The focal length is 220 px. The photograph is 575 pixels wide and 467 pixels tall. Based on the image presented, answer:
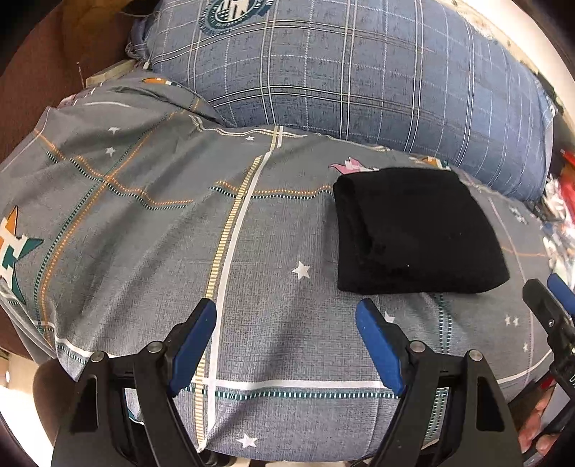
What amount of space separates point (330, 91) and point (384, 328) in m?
0.425

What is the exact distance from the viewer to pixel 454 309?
179 millimetres

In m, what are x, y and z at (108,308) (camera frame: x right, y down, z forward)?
(-0.178, 0.066, 0.162)

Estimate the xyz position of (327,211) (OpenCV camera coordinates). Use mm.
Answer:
(46, -34, 240)

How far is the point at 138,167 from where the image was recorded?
0.787ft

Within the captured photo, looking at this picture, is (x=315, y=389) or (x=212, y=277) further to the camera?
(x=212, y=277)

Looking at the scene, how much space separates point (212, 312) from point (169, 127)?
1.079 ft

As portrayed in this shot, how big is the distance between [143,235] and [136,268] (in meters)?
0.046

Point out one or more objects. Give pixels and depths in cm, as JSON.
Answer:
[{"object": "blue plaid pillow", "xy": [341, 72], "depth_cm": 32.4}, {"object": "folded black pants", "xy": [413, 230], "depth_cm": 16.2}, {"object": "grey patterned bedsheet", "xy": [151, 223], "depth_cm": 22.9}]

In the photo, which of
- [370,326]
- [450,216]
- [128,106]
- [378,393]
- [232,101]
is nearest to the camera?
[370,326]

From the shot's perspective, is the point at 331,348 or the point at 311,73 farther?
the point at 311,73

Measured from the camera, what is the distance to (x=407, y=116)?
1.171ft

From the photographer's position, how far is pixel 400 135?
39.1 cm

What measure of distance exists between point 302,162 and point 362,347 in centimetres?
25.1

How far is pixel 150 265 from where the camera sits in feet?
0.637

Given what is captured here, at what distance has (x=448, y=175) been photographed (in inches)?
8.02

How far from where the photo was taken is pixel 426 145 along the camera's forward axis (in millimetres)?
394

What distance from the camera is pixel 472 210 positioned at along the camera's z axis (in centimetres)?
17.6
